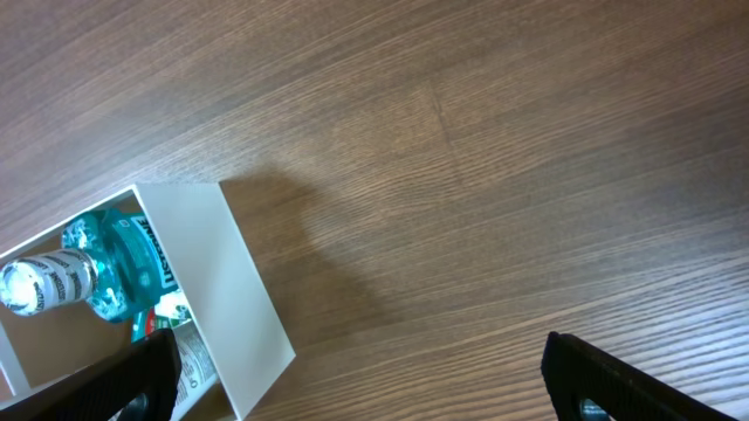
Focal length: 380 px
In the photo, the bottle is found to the left of the gripper.
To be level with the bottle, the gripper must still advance five inches.
